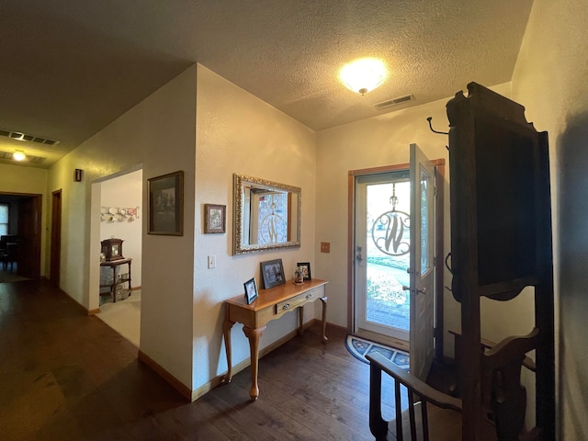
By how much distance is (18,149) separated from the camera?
13.8 ft

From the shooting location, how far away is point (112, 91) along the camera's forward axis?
2.38 meters

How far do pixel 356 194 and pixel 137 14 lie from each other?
2530mm

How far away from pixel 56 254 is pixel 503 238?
7013mm

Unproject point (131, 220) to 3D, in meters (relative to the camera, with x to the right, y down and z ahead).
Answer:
(-3.38, -0.01, 5.10)

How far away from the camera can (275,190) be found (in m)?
2.71

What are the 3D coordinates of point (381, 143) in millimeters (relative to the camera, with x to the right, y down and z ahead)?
(1017, -889, 2838)

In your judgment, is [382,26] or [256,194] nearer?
[382,26]

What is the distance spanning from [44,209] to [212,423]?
6.79m

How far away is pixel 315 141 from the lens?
337 cm

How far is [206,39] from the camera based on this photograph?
170cm

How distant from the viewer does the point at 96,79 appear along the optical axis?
2.20 m

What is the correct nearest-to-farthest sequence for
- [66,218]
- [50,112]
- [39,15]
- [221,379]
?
[39,15], [221,379], [50,112], [66,218]

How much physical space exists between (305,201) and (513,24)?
228 centimetres

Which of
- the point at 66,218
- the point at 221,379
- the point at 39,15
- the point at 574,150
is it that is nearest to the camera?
the point at 574,150

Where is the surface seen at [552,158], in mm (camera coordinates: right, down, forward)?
(1140, -273, 1079)

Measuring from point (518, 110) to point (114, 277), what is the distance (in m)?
5.31

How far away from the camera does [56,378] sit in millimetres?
2152

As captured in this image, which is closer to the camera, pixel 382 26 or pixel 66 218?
pixel 382 26

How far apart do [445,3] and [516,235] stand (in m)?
1.41

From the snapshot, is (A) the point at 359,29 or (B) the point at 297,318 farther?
(B) the point at 297,318

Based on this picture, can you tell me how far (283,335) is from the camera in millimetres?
2795

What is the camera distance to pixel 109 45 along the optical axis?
1768mm
